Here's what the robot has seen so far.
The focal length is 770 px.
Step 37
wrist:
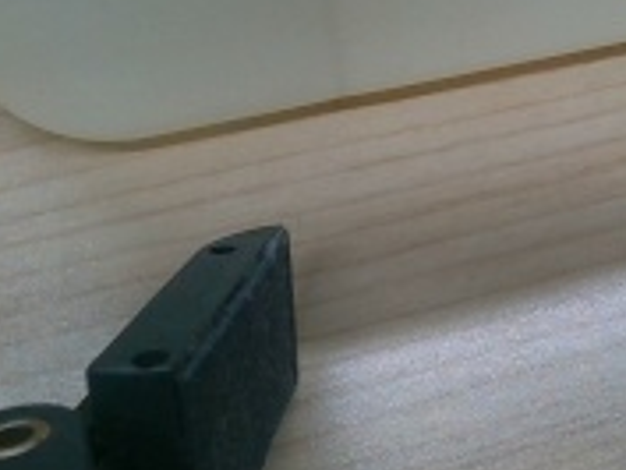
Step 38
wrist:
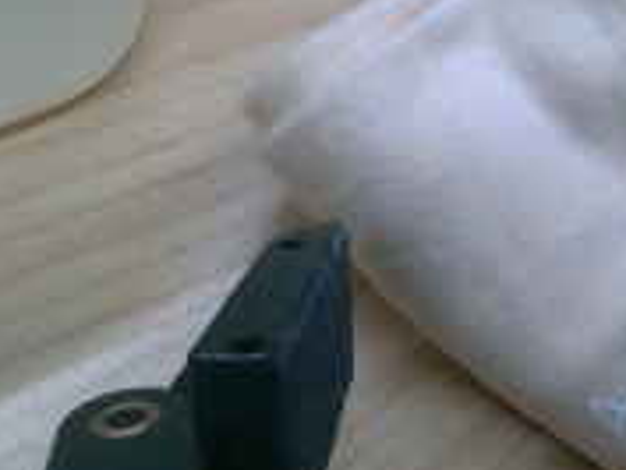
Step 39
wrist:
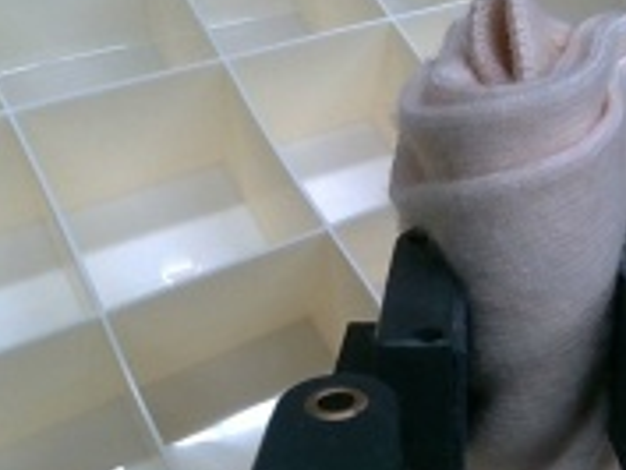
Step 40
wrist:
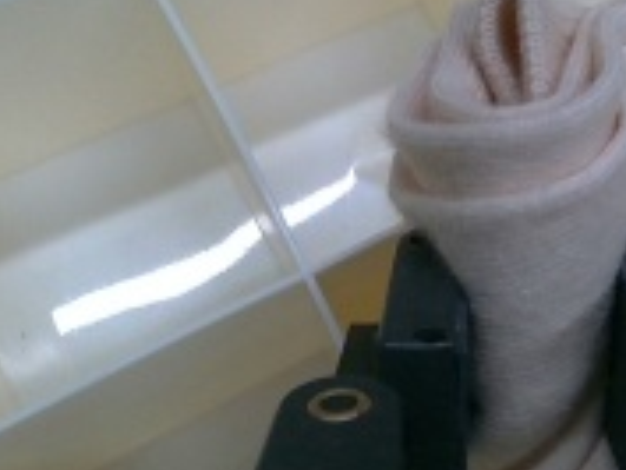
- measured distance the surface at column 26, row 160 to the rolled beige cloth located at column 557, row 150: 12.3 cm
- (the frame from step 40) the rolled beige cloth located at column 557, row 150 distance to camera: 7.6 cm
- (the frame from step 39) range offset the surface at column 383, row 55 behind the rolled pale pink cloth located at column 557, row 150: 17.7 cm
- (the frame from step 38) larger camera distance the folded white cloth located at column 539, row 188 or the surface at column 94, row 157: the surface at column 94, row 157
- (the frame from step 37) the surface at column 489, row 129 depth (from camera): 12.5 cm
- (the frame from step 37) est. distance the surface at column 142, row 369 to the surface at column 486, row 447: 5.2 cm
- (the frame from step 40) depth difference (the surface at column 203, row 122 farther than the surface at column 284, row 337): 4.1 cm
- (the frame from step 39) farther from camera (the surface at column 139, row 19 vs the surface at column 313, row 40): the surface at column 139, row 19
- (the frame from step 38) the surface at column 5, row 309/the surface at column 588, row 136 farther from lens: the surface at column 5, row 309
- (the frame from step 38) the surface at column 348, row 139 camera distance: 9.3 cm
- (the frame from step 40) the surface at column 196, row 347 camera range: 11.4 cm
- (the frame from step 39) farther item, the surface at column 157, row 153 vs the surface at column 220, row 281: the surface at column 157, row 153
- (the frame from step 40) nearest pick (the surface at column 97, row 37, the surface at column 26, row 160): the surface at column 97, row 37
